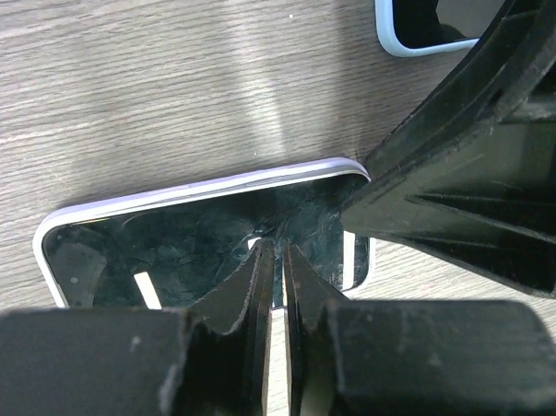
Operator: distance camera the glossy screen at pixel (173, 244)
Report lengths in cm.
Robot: 16.5cm
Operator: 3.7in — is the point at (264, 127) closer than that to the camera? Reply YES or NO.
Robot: NO
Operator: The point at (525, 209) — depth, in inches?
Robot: 4.4in
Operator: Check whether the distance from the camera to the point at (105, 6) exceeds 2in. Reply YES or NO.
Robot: YES
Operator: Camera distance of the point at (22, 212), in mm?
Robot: 156mm
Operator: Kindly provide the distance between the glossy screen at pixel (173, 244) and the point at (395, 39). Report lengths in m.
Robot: 0.134m
